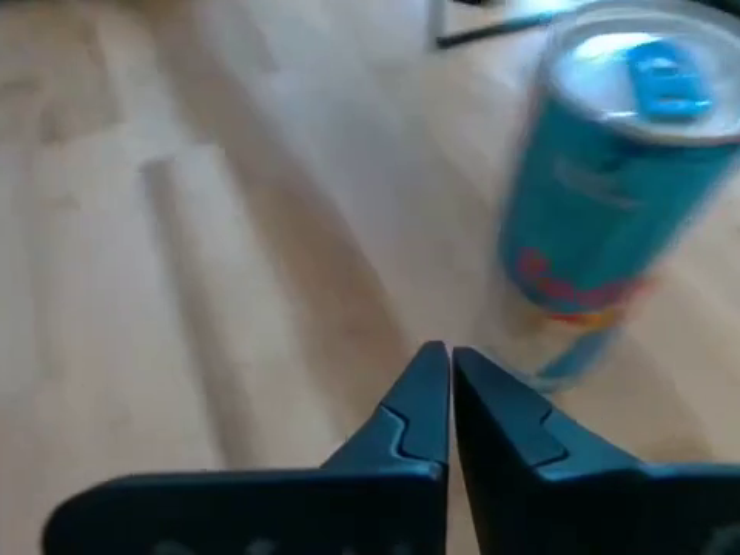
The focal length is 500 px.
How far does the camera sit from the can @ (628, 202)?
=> I'd estimate 11.2 centimetres.
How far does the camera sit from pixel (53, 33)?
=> I'd estimate 37.8 centimetres.
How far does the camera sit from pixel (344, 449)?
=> I'd estimate 6.3 centimetres.
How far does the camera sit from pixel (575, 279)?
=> I'd estimate 13.5 centimetres.
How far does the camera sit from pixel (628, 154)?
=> I'd estimate 10.4 centimetres.
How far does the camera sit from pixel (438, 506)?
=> I'd estimate 3.4 centimetres.
